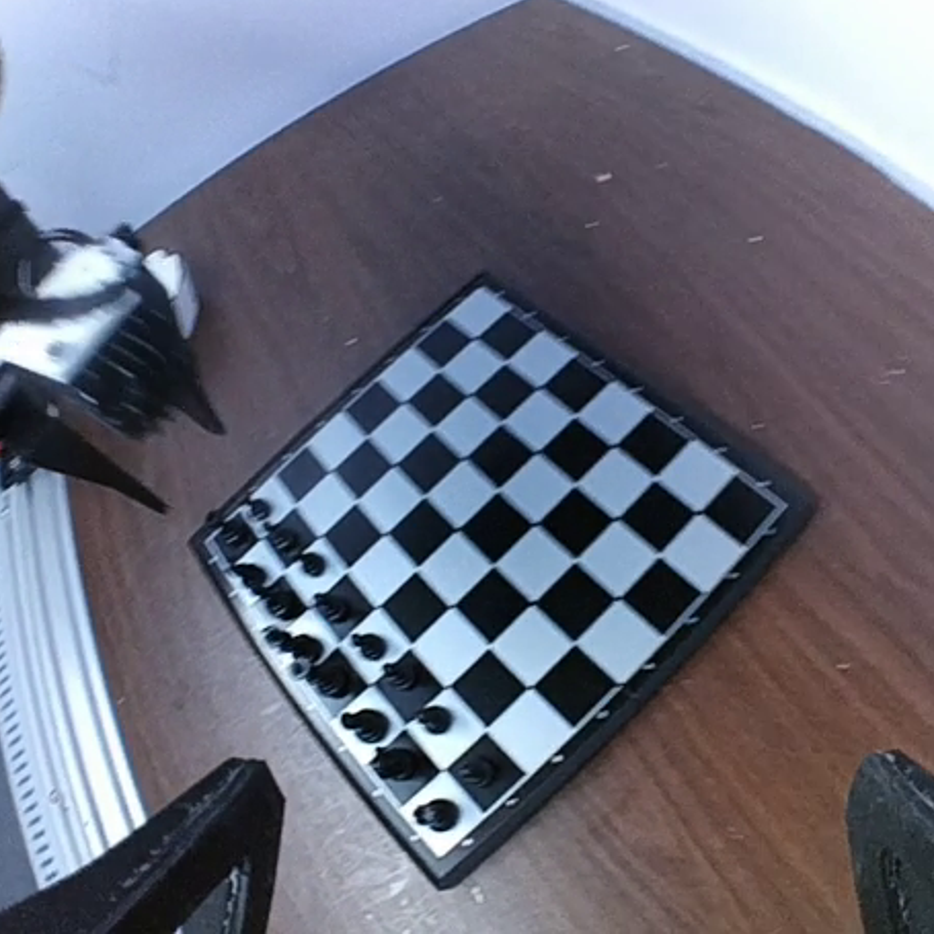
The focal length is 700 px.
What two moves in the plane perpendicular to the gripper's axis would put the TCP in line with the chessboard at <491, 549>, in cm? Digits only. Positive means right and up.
(-3.7, -12.3)
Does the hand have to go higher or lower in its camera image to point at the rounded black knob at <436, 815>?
down
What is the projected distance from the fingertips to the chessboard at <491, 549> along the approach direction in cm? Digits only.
26.1
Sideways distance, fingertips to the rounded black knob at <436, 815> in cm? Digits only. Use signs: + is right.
-6.1
